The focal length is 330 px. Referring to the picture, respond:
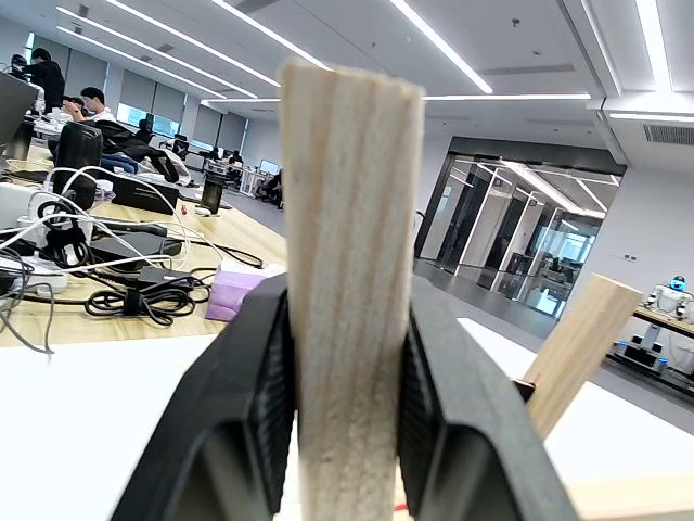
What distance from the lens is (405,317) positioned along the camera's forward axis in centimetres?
6.6

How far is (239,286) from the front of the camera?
0.533m

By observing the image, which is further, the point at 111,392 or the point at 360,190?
the point at 111,392

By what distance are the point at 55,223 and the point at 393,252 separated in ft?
1.957

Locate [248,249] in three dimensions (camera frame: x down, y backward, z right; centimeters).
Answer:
(-7.1, -104.9, -31.2)

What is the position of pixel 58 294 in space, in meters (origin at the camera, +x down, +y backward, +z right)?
(0.032, -0.439, -0.386)

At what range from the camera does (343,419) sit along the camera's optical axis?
0.239 ft

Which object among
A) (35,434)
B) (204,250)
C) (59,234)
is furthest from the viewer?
(204,250)

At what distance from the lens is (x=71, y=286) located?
473mm

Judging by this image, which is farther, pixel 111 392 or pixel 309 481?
pixel 111 392

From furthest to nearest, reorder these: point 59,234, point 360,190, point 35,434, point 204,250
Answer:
1. point 204,250
2. point 59,234
3. point 35,434
4. point 360,190

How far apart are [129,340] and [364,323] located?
44.5 centimetres

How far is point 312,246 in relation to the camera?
62 millimetres

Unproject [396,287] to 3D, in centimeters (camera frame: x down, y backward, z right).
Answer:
(0.3, -6.4, 1.0)

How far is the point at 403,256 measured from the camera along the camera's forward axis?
63mm

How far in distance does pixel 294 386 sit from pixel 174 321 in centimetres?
48.7

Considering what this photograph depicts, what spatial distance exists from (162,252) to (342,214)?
767 millimetres

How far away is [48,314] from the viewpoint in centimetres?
40.5

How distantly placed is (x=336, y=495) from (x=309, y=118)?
84mm

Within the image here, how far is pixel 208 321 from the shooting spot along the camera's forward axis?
0.523 metres

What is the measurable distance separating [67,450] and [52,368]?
0.381 ft

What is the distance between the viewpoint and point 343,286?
0.064 metres
